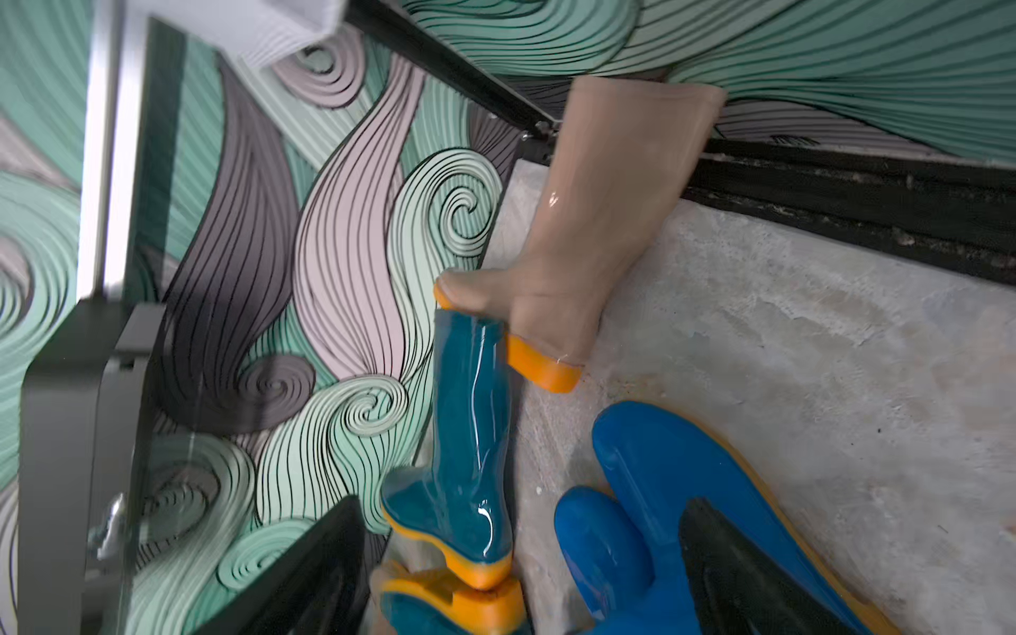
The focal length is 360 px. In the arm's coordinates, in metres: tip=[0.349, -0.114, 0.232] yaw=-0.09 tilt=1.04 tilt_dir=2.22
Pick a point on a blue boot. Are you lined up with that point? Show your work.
Blue boot: at (442, 501)
Where the gripper would land if lowered vertically: (777, 451)
Error right in the image ≈ -0.317 m
Error up in the image ≈ -0.076 m
Image right, in the arm's axes = (cos(yaw), sin(yaw)) = (cos(-0.09), sin(-0.09)) = (0.996, -0.090)
Image up, in the arm's axes = (-sin(yaw), cos(yaw)) = (0.090, 0.996)
Move = error right × image right + error up × image up = -0.317 × (0.996, -0.090) + (-0.076) × (0.090, 0.996) = (-0.323, -0.047) m
Goal = tip + move = (0.349, -0.114) + (-0.323, -0.047) = (0.026, -0.161) m
Length of the move = √((-0.323)² + (-0.047)²) = 0.326 m
Lined up (within 0.02 m)? 0.326 ≥ 0.02, so no
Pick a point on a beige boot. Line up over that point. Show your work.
Beige boot: at (552, 298)
Where the gripper would land if lowered vertically: (777, 451)
Error right in the image ≈ -0.160 m
Error up in the image ≈ 0.124 m
Image right, in the arm's axes = (cos(yaw), sin(yaw)) = (cos(-0.09), sin(-0.09)) = (0.996, -0.090)
Image up, in the arm's axes = (-sin(yaw), cos(yaw)) = (0.090, 0.996)
Move = error right × image right + error up × image up = -0.160 × (0.996, -0.090) + 0.124 × (0.090, 0.996) = (-0.148, 0.138) m
Goal = tip + move = (0.349, -0.114) + (-0.148, 0.138) = (0.201, 0.024) m
Length of the move = √((-0.148)² + 0.138²) = 0.202 m
Lined up before the move (within 0.02 m)? 0.202 ≥ 0.02, so no
